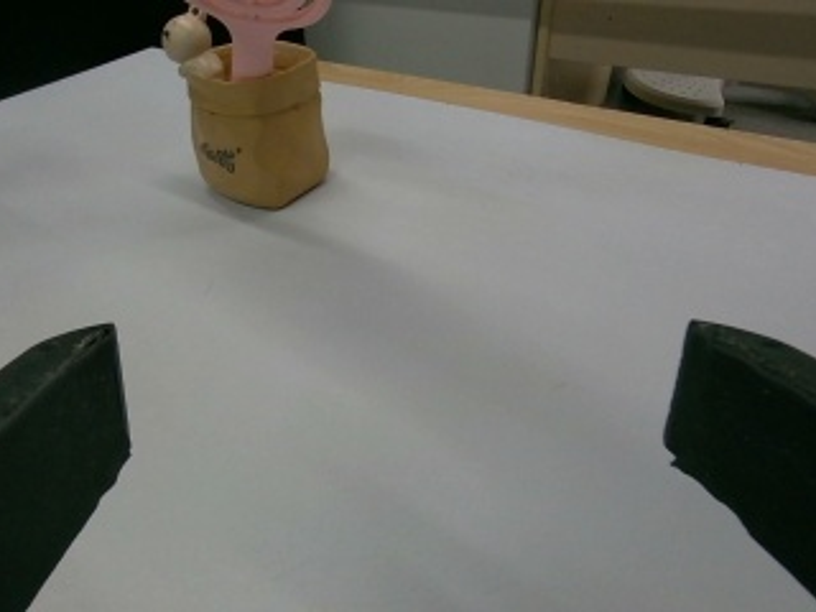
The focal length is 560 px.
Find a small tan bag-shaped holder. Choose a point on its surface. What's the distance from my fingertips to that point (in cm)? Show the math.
Where the fingertips would meet: pixel (389, 337), depth ≈ 11.2 cm
Small tan bag-shaped holder: pixel (258, 126), depth ≈ 30.1 cm
Ahead = object depth − fingertip depth = 30.1 − 11.2 = 18.9 cm
Right of the fingertips ≈ -5.6 cm
Down from the fingertips ≈ -10.4 cm
Distance = √(ahead² + right² + down²) = √(18.9² + (-5.6)² + (-10.4)²) = 22.3 cm
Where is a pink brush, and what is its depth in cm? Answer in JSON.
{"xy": [258, 29], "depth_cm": 26.7}
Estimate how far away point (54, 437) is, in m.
0.07
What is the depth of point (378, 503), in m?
0.18
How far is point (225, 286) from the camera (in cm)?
27.9
